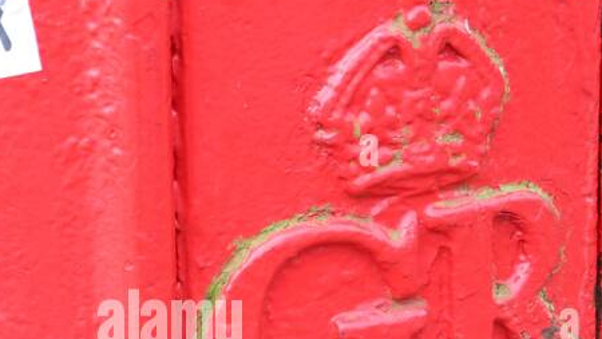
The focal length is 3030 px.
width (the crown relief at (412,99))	7.2 centimetres
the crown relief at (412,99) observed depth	127.5 centimetres
